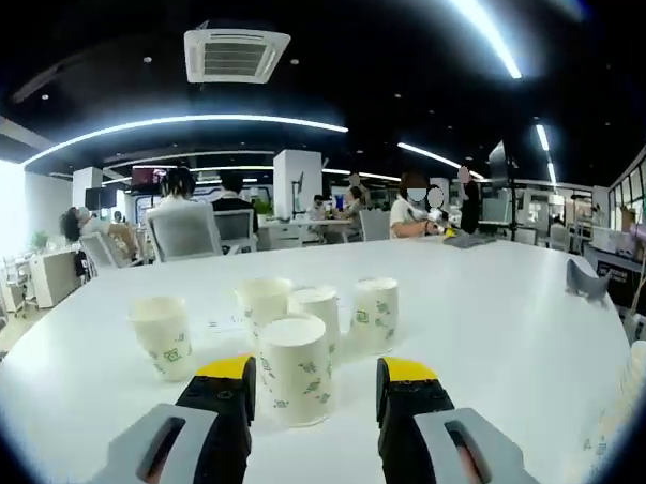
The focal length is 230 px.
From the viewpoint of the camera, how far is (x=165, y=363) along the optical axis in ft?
0.533

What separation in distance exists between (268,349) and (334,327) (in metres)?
0.091

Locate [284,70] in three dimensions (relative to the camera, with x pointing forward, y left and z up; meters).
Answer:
(2.227, 0.474, 2.171)

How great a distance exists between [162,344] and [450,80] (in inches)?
135.46

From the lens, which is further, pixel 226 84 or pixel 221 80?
pixel 226 84

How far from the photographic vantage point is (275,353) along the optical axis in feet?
0.460

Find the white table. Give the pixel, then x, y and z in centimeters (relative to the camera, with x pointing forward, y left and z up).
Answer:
(495, 311), at (32.1, -32.5, -12.3)

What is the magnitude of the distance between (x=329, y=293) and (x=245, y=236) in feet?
6.304

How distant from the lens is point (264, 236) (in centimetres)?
246.2

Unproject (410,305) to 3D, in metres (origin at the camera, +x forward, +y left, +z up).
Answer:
(0.385, -0.162, -0.116)

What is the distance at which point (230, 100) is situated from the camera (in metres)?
2.814

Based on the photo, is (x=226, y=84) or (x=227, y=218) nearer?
(x=227, y=218)

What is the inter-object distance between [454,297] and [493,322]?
0.126 m

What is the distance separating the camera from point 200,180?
5027mm

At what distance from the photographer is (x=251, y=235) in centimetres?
202.5

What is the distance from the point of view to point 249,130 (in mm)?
4059

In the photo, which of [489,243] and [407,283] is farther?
[489,243]

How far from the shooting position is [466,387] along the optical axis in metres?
0.165
